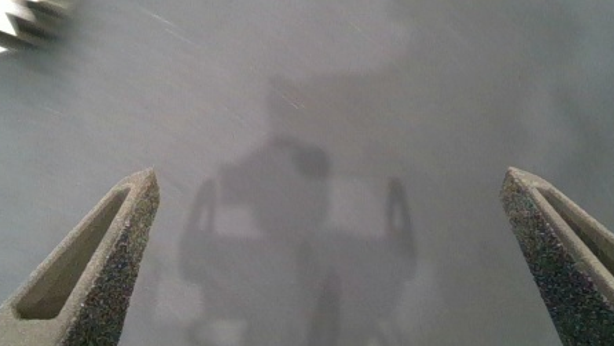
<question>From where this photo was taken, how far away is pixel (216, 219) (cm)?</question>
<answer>approx. 24 cm</answer>
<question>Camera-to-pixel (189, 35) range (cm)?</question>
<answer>approx. 24 cm</answer>
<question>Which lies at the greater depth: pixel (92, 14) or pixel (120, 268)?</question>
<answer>pixel (92, 14)</answer>
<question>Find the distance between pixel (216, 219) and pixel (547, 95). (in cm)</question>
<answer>approx. 19 cm</answer>
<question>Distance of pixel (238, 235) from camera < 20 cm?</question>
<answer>no</answer>
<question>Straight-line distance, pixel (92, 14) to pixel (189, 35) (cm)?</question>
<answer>approx. 5 cm</answer>
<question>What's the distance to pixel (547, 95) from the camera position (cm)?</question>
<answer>approx. 25 cm</answer>
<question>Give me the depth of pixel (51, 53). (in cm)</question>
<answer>approx. 24 cm</answer>
